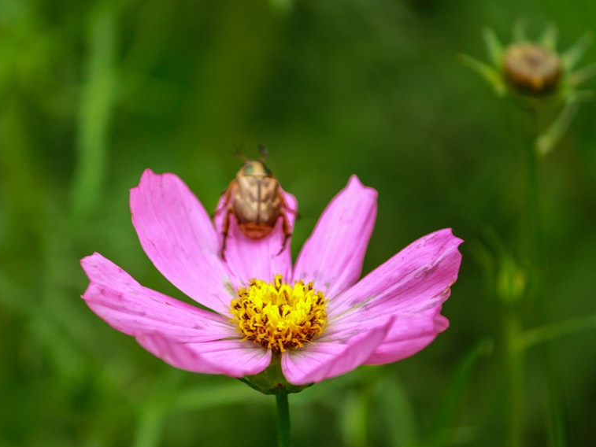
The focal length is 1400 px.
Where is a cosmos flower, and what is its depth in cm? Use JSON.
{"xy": [273, 289], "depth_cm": 22.9}
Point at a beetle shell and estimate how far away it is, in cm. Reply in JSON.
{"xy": [254, 203], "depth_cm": 23.2}
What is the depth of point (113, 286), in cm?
20.6
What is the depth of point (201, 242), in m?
0.238
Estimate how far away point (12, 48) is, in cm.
29.7
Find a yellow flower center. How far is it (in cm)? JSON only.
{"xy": [279, 313], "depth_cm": 22.2}
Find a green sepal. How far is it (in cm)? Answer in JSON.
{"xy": [272, 380], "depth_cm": 19.8}
